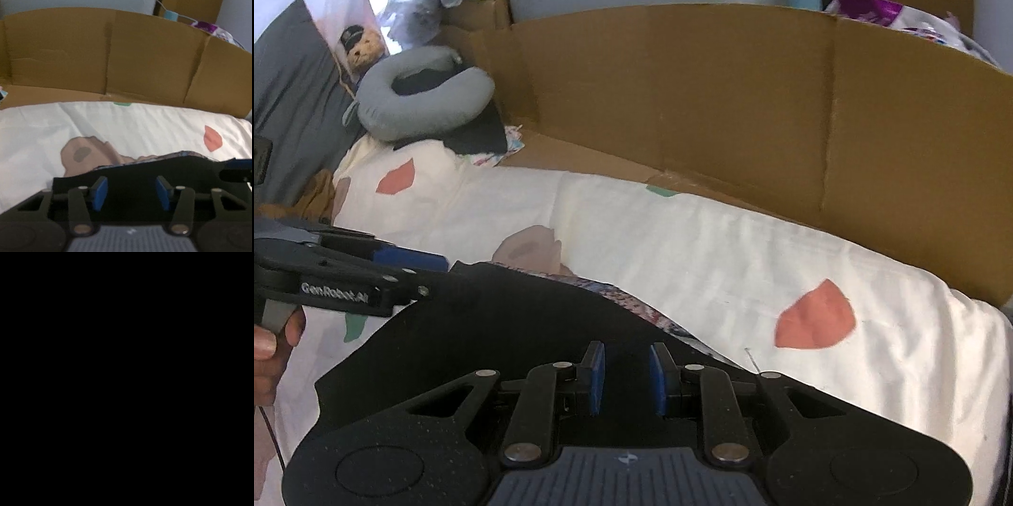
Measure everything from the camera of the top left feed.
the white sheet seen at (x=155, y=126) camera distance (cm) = 32.5
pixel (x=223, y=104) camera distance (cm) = 38.4
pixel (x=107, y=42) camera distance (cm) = 32.9
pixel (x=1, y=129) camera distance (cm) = 24.7
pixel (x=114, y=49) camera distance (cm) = 33.4
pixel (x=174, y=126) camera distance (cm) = 33.3
